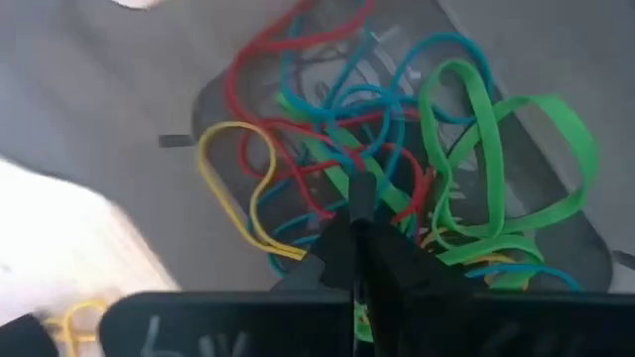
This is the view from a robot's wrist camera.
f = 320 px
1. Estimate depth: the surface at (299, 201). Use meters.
0.146
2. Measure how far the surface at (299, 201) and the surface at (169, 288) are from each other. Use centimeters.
8.2
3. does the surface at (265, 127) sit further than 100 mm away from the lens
Yes.
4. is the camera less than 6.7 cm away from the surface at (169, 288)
No.
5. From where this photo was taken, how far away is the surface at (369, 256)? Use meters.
0.080
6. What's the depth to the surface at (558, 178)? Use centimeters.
12.8
